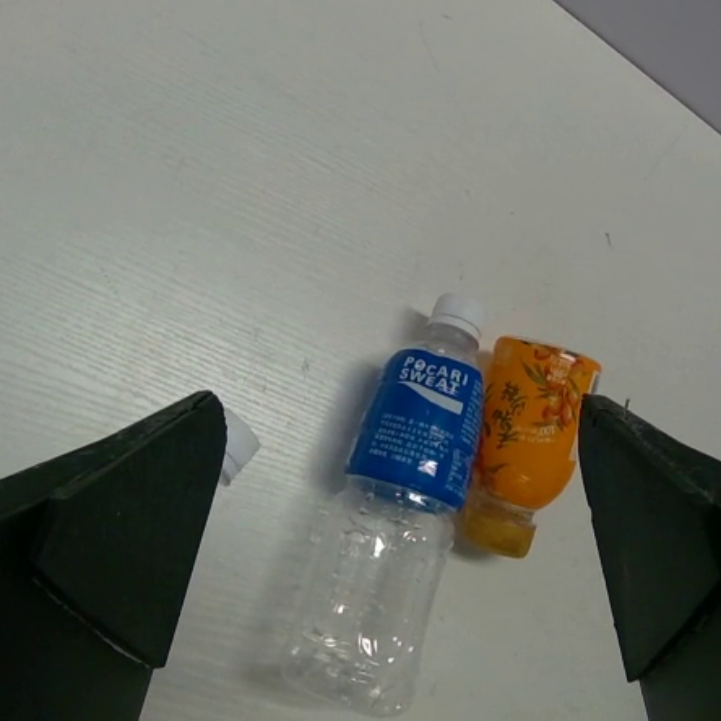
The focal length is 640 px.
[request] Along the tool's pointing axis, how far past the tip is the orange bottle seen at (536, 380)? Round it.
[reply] 12 cm.
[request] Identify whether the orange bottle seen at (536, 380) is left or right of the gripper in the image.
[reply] Right.
